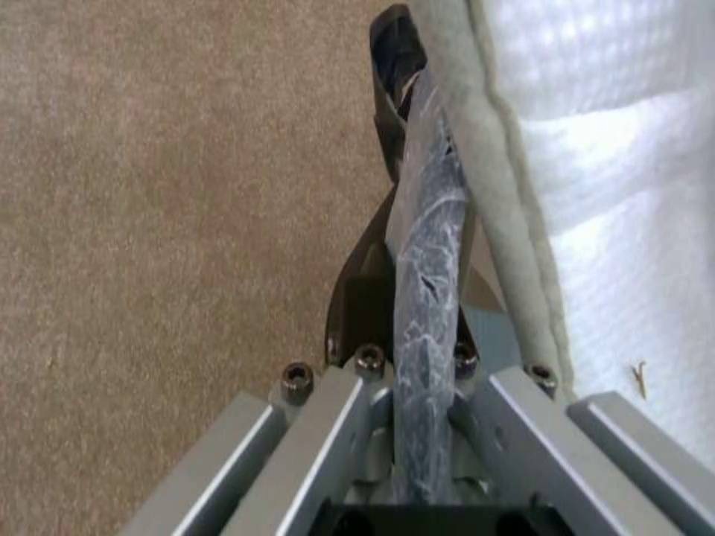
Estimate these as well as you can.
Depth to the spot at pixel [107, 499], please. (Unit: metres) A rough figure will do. roughly 0.33 metres
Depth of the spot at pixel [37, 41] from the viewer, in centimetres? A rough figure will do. roughly 44 centimetres
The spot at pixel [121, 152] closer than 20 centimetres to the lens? no
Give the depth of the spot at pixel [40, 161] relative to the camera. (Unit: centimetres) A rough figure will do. roughly 40 centimetres
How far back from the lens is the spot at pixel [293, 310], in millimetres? roughly 412 millimetres
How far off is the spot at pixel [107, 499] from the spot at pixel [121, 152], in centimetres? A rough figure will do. roughly 28 centimetres
